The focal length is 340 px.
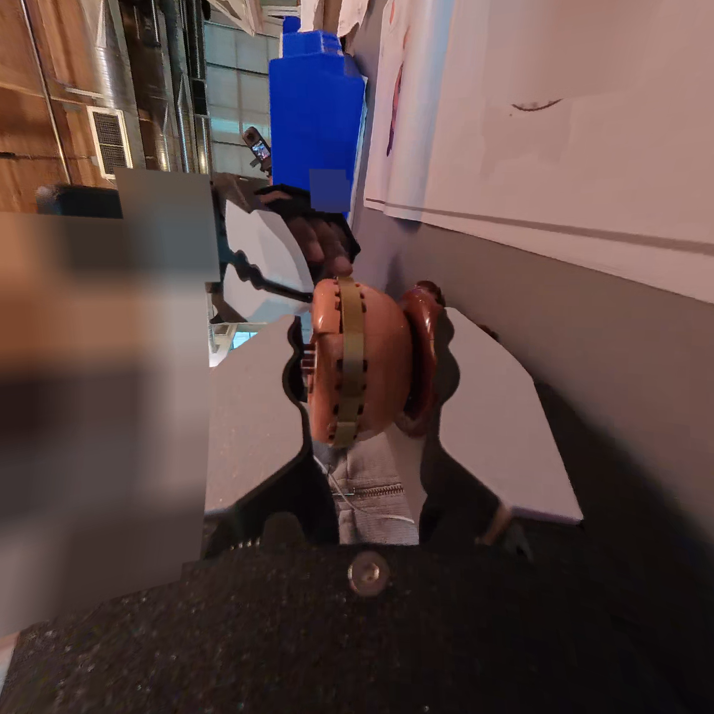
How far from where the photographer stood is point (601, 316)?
8.9 centimetres

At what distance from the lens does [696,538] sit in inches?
2.72

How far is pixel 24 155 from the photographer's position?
3.52 metres

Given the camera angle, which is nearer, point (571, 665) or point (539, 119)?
point (571, 665)

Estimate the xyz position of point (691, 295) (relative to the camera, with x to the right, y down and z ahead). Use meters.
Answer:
(0.072, -0.013, 0.068)

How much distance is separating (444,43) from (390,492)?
1.015 feet

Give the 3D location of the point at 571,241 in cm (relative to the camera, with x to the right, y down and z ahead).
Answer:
(6.6, -3.6, 9.9)

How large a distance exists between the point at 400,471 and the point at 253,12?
4.136 ft

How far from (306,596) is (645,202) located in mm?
109

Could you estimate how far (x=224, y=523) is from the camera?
6.3 cm

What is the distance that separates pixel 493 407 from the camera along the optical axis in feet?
0.27

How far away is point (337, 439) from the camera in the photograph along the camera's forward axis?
145 mm

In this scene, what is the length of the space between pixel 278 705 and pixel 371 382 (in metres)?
0.10

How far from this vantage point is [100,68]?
3.44 metres

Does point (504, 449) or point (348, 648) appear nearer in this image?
point (348, 648)

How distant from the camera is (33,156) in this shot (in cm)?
362.0

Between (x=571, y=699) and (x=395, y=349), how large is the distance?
106 millimetres

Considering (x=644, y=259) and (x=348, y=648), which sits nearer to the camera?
(x=348, y=648)

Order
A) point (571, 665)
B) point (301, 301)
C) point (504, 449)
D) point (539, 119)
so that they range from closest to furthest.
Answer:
point (571, 665)
point (504, 449)
point (539, 119)
point (301, 301)

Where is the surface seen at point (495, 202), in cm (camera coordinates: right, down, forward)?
(5.9, -6.6, 13.7)

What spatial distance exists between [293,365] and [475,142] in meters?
0.14

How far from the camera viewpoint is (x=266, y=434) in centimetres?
7.8

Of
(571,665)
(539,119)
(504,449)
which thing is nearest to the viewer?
(571,665)
